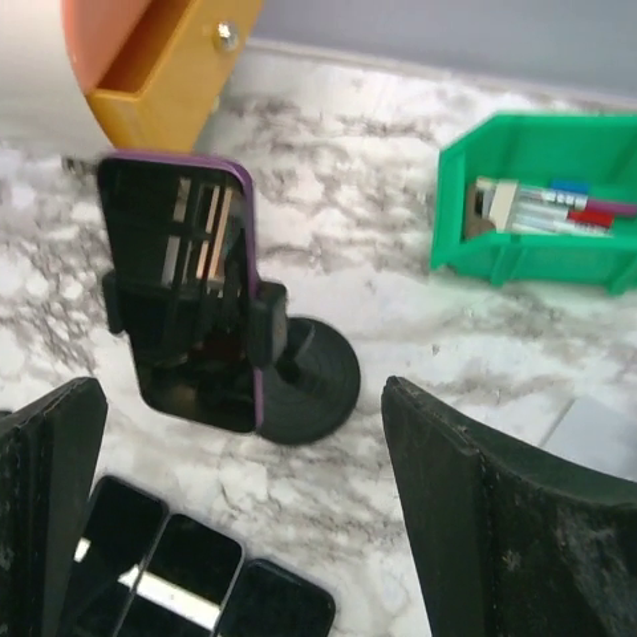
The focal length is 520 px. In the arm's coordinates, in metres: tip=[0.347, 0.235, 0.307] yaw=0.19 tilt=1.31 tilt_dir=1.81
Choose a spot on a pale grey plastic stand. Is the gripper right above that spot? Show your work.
Pale grey plastic stand: pixel (593, 437)
Where the gripper would land: (331, 499)
Gap right in the picture: about 0.197 m
Gap up in the picture: about 0.035 m
Picture right, in the arm's axes = (cos(yaw), sin(yaw)) = (cos(0.19), sin(0.19)) = (0.982, 0.189)
Picture up, in the arm's axes = (-sin(yaw), cos(yaw)) = (-0.189, 0.982)
Move = gap right * picture right + gap up * picture up = 0.197 * (0.982, 0.189) + 0.035 * (-0.189, 0.982) = (0.187, 0.072) m
Target = tip + move = (0.347, 0.235) + (0.187, 0.072) = (0.534, 0.307) m
Length of the move = sqrt(0.187^2 + 0.072^2) = 0.200 m
Lined up (within 0.02 m)? 0.200 >= 0.02, so no
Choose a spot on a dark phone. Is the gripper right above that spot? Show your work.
Dark phone: pixel (125, 524)
Where the gripper would land: (331, 499)
Gap right in the picture: about -0.169 m
Gap up in the picture: about -0.014 m
Picture right, in the arm's axes = (cos(yaw), sin(yaw)) = (cos(0.19), sin(0.19)) = (0.982, 0.189)
Picture up, in the arm's axes = (-sin(yaw), cos(yaw)) = (-0.189, 0.982)
Move = gap right * picture right + gap up * picture up = -0.169 * (0.982, 0.189) + (-0.014) * (-0.189, 0.982) = (-0.163, -0.046) m
Target = tip + move = (0.347, 0.235) + (-0.163, -0.046) = (0.184, 0.189) m
Length of the move = sqrt((-0.163)^2 + (-0.046)^2) = 0.169 m
Lined up (within 0.02 m)? 0.169 >= 0.02, so no
